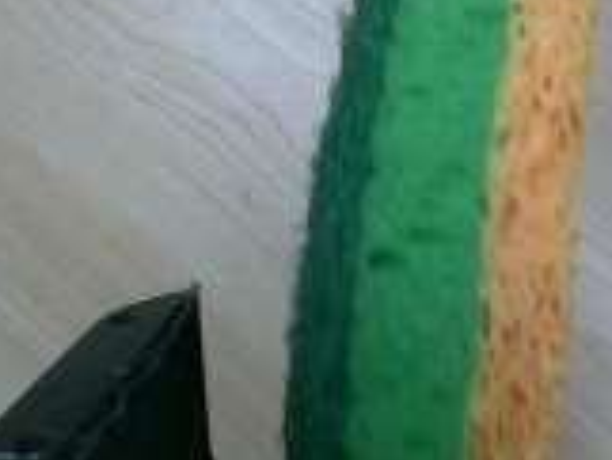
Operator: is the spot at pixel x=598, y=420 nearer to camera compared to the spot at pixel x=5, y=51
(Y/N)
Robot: Y
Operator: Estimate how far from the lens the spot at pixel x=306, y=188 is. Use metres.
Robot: Close to 0.188 m.
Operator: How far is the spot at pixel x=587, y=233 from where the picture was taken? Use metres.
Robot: The depth is 0.175 m.
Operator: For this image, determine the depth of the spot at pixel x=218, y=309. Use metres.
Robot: Maybe 0.187 m.
